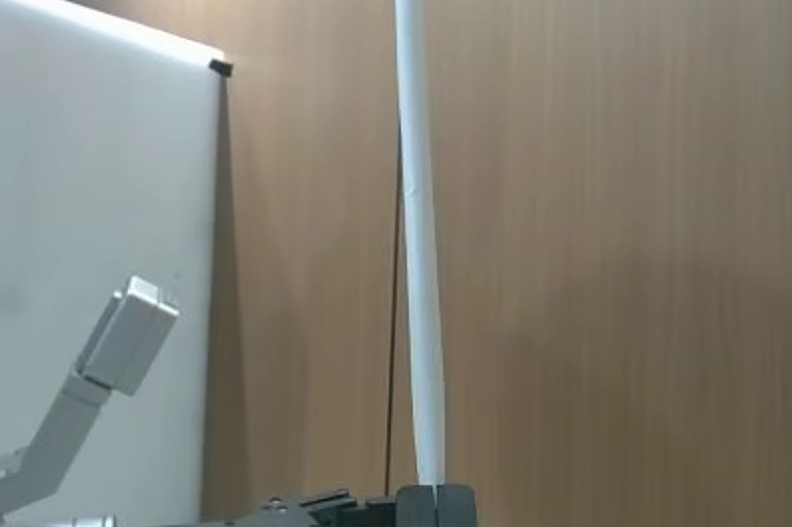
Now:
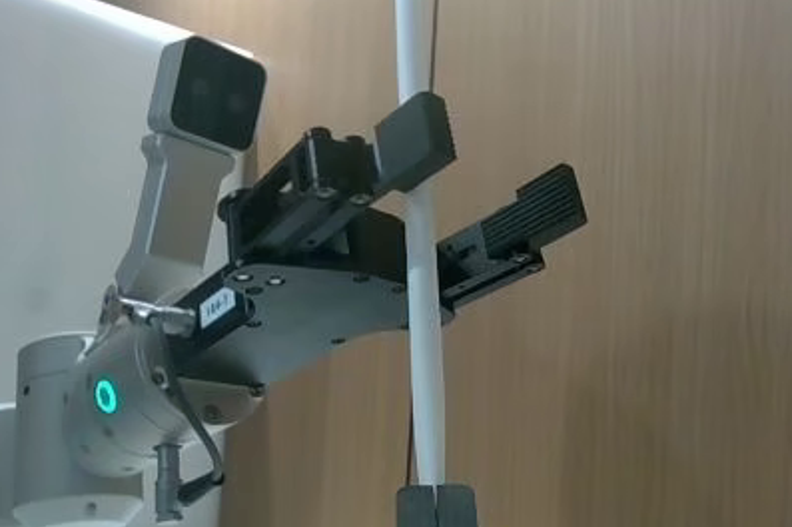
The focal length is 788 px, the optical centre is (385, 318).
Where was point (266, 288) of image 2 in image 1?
moved
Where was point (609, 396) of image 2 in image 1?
[587, 381]
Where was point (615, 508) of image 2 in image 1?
[596, 491]
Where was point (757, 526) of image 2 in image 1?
[734, 503]
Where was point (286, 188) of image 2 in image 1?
moved
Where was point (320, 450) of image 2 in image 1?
[303, 445]
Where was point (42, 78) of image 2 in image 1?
[13, 81]
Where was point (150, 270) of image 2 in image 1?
moved
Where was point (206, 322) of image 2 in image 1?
moved
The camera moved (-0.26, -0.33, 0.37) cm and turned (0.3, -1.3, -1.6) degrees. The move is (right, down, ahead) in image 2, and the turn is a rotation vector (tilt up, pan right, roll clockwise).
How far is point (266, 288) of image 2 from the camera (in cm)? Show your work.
In image 1: it moved, so can't triangulate
Depth by eye ≈ 23.4 cm
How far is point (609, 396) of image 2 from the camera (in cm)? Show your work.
In image 1: (587, 381)
Lens distortion: small
Corrected for the turn = (587, 381) rotated by (-0.3, 1.3, 1.6) degrees = (604, 391)
Disparity in x = 604 − 609 = -5 px, too small to triangulate
Depth by eye ≈ 61.5 cm
